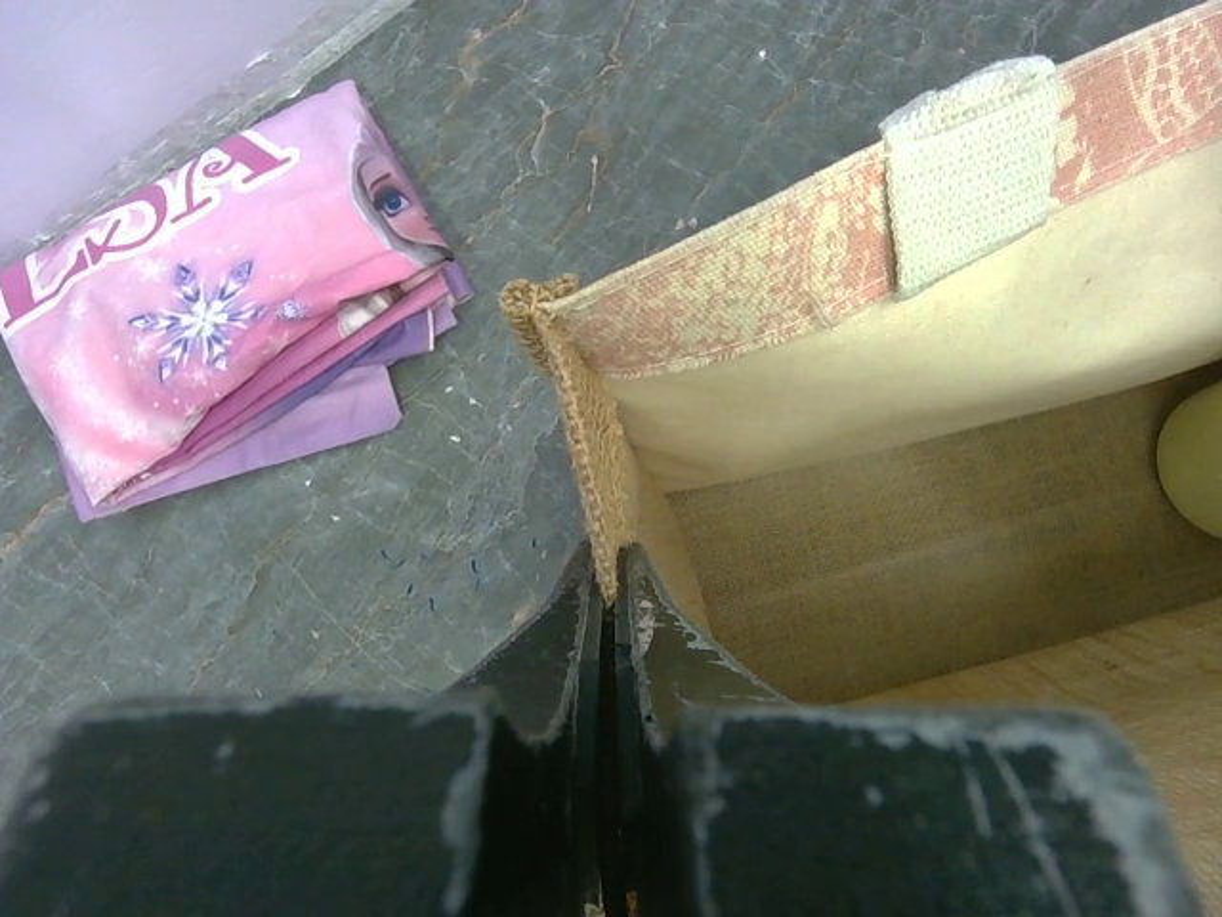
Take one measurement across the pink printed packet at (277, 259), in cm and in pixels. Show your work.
Real size ~ 21.4 cm
Edges: (36, 402), (410, 182)
Size in pixels = sqrt((410 - 36)**2 + (402 - 182)**2) = 434 px
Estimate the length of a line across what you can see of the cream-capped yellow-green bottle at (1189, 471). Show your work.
Real size ~ 5.8 cm
Edges: (1189, 400), (1189, 520)
Size in pixels = 520 - 400 = 120 px
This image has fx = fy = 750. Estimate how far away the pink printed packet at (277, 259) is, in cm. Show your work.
Distance = focal length * real size / size in pixels = 750 * 21.4 / 434 = 37.0 cm
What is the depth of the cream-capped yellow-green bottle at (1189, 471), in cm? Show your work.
Distance = focal length * real size / size in pixels = 750 * 5.8 / 120 = 36.2 cm
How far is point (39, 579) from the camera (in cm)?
38.3
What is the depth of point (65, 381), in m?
0.360
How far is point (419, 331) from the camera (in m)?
0.372
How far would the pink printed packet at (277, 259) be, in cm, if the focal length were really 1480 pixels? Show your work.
Distance = focal length * real size / size in pixels = 1480 * 21.4 / 434 = 73.0 cm
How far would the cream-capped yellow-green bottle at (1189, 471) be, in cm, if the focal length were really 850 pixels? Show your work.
Distance = focal length * real size / size in pixels = 850 * 5.8 / 120 = 41.1 cm
